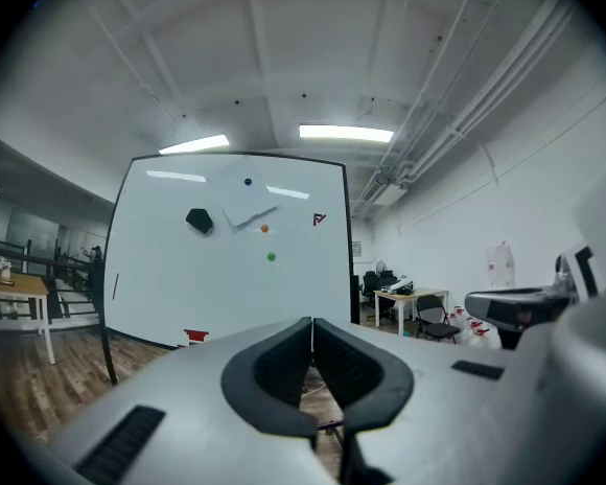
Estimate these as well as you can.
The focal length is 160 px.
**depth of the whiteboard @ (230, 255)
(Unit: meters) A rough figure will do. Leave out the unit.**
0.6

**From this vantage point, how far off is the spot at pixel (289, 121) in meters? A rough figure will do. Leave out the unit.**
2.6

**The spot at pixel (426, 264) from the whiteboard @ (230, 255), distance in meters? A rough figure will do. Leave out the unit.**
3.8

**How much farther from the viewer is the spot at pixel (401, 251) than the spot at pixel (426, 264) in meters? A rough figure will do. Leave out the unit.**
1.0

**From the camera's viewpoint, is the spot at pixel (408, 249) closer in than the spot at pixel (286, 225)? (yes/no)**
No

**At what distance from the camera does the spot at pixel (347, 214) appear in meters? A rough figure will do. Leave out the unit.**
0.7

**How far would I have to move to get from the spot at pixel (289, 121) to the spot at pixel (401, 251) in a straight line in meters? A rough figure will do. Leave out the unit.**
4.2

